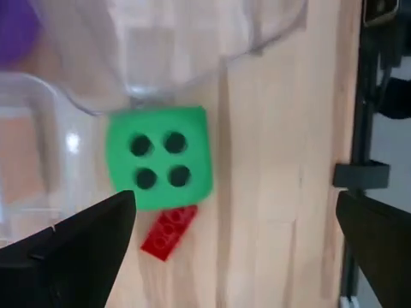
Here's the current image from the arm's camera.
Quick one: lateral offset from the jaws to the green die near (158,158) in centimetres?
Answer: left by 5.2
how much do i slide the jaws over and up or down so they're lined up on the red brick near (168,231)
In centimetres, please.
Answer: left by 5.7 and down by 11.1
How far must you still advance to be level with the green die near (158,158) in centimetres? Just the number.
Answer: 9.9
What's the distance to the red brick near (168,231) from the camera position in centimetres? Just the number.
Answer: 28.0
